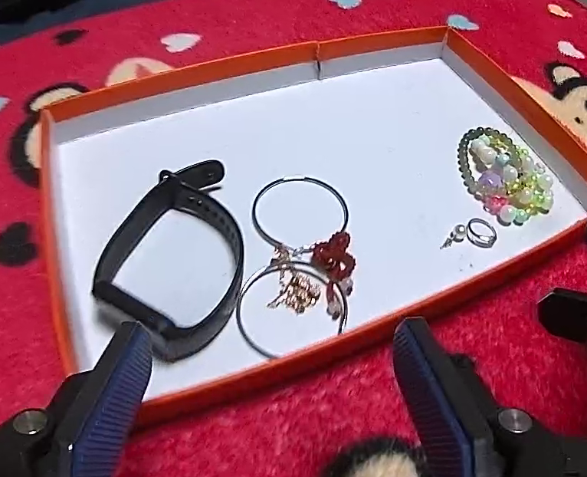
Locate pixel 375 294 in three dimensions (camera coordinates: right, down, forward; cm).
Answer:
(3.9, 2.7, 22.1)

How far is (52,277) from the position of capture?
0.180 meters

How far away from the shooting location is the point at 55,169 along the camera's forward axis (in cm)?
24.4

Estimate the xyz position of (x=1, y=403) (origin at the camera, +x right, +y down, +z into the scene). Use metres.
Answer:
(-0.132, 0.078, 0.176)

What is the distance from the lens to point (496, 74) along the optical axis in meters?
0.302

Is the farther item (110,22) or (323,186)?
(110,22)

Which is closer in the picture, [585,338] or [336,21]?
[585,338]

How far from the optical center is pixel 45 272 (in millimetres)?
220

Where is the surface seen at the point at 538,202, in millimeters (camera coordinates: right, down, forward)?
(146, -19, 254)

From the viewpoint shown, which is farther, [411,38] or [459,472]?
[411,38]

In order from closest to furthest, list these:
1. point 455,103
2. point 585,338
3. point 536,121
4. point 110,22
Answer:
point 585,338, point 536,121, point 455,103, point 110,22

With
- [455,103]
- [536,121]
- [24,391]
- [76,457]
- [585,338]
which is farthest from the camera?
[455,103]

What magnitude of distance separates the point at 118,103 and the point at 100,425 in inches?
9.15

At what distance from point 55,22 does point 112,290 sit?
119.0 cm

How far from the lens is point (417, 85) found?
32.4cm

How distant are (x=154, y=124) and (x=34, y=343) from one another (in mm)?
155

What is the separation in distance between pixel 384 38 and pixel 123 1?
108.9 centimetres

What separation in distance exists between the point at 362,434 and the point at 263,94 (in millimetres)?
222

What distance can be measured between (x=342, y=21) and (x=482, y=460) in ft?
1.259

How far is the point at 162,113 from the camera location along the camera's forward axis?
287 mm

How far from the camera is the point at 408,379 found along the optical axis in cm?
11.0

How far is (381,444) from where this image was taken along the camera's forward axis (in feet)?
0.585

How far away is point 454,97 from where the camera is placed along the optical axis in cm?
32.0
